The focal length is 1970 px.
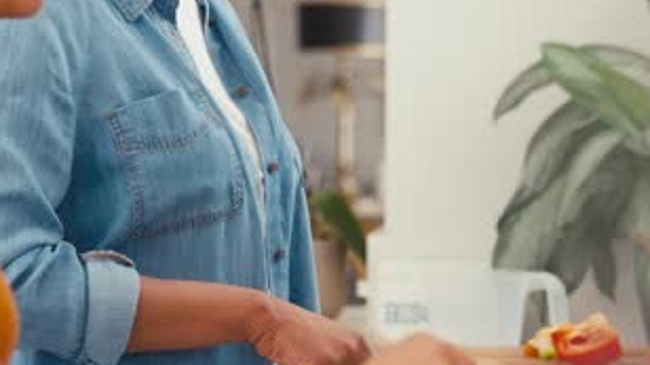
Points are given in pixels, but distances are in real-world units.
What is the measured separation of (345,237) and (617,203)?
1026mm

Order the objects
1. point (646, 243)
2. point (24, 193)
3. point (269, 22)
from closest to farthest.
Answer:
point (24, 193) → point (646, 243) → point (269, 22)

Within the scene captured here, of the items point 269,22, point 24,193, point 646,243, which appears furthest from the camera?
point 269,22

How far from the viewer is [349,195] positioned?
7.35 metres

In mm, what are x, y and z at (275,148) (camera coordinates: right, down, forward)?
(-48, -32, 1892)

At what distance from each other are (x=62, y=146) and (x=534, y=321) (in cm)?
178

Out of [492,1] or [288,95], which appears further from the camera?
[288,95]

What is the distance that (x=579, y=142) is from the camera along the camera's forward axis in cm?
338

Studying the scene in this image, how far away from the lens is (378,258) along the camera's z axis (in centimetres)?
368

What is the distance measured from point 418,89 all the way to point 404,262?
1.10 ft

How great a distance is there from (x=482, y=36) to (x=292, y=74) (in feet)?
13.3

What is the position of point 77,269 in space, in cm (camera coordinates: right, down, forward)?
(-20, 7, 159)

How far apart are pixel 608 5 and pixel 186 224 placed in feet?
6.65

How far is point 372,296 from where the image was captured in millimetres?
3456

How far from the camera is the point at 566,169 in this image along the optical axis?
3.37 meters

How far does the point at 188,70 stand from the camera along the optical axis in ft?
5.83

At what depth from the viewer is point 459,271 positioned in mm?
3446

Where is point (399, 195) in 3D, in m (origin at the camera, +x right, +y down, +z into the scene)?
(0.14, 0.02, 3.67)

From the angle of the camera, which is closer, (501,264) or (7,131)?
(7,131)

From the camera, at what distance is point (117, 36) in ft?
5.57

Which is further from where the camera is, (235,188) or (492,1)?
(492,1)

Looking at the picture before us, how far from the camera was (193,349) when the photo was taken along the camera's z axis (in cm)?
171

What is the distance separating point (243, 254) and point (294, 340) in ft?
0.55
